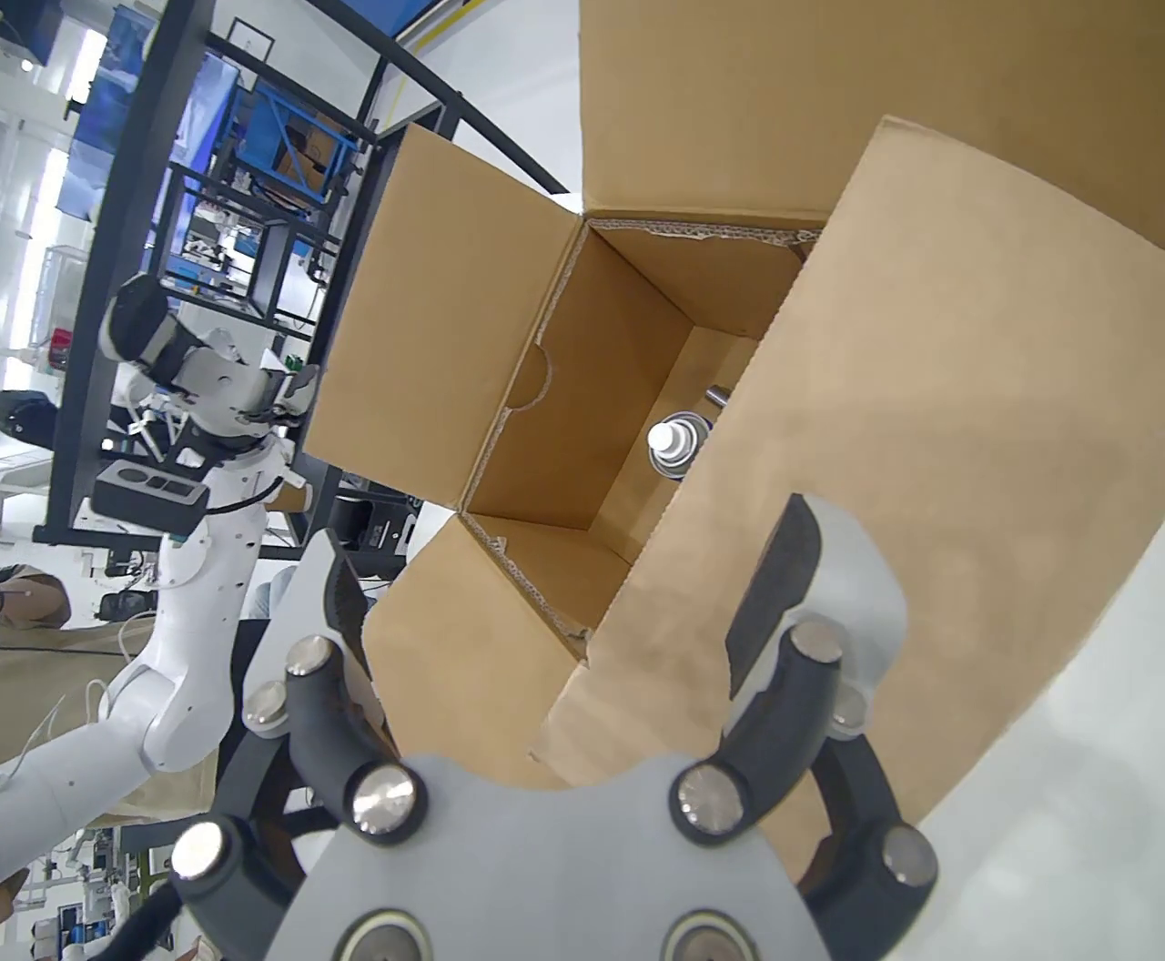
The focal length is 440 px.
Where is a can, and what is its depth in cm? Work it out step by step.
Position in the image: (676, 440)
Opposite edges: (656, 471), (691, 412)
Size in the image = √((691 - 656)² + (471 - 412)²) = 69 px
Real size ≈ 4.2 cm
Depth = focal length · real size / size in the image = 440 · 4.2 / 69 = 26.8 cm
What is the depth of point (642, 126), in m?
0.23
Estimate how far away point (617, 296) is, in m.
0.33
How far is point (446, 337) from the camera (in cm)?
30.5
